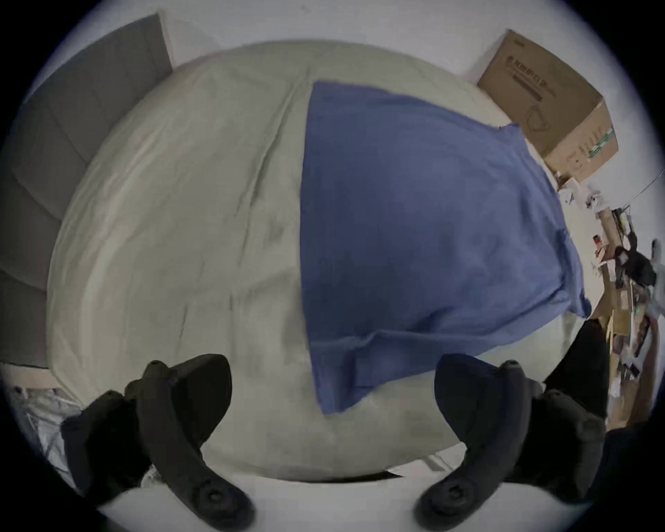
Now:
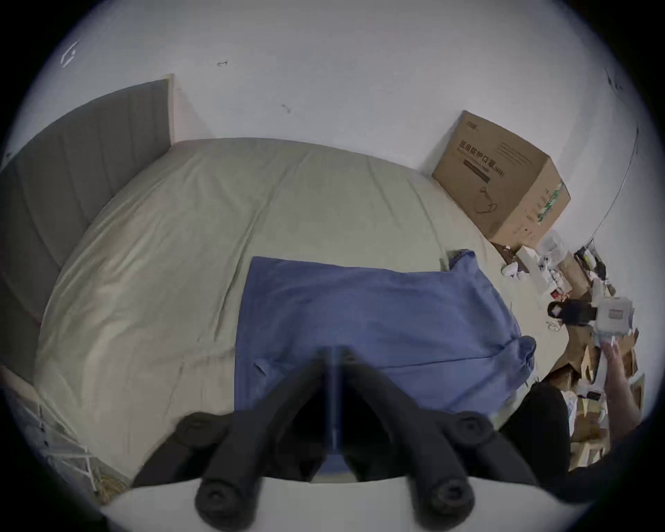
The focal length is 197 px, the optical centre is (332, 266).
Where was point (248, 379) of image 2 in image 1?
[313, 273]
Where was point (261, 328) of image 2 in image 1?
[326, 195]
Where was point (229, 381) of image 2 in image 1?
[280, 281]
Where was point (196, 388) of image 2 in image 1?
[225, 301]
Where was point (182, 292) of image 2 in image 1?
[201, 171]
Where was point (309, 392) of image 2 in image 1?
on the gripper
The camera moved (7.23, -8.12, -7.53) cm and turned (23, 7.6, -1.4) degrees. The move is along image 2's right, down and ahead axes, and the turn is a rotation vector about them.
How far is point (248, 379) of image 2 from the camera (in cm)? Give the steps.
Same point in image 1: (313, 273)
Lens distortion: too large to triangulate
Estimated depth ~ 20.9 cm
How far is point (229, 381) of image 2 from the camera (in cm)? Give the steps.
Same point in image 1: (280, 281)
Lens distortion: too large to triangulate
Estimated depth ~ 20.1 cm
